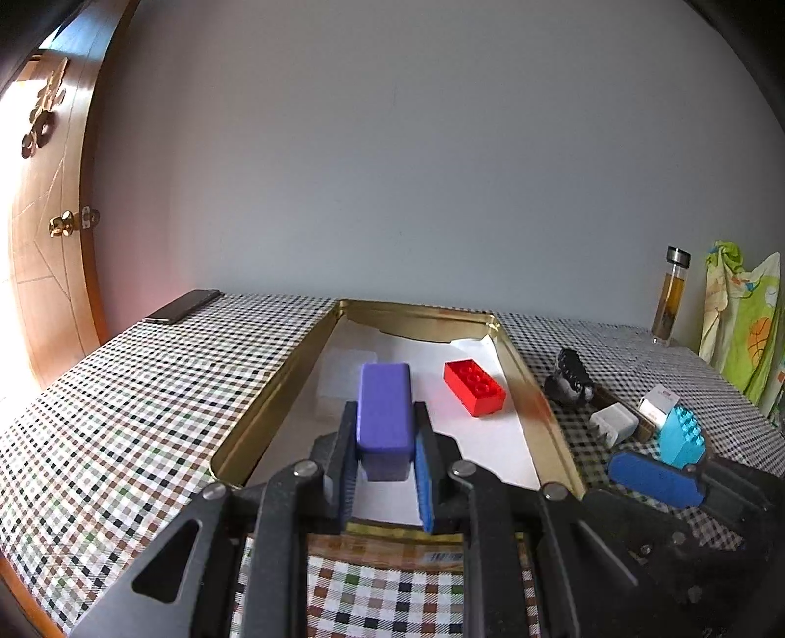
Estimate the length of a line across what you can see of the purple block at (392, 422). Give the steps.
Actual size ~ 1.9 cm
Edge pixels: (357, 422), (413, 422)
Apparent size = 413 - 357 = 56 px
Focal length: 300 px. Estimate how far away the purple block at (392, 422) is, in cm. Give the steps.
Distance from the camera = focal length * actual size / apparent size = 300 * 1.9 / 56 = 10.2 cm
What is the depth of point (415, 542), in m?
0.101
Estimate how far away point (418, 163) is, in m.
0.438
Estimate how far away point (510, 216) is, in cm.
46.1
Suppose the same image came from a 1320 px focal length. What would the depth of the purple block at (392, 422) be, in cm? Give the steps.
Distance from the camera = focal length * actual size / apparent size = 1320 * 1.9 / 56 = 44.8 cm
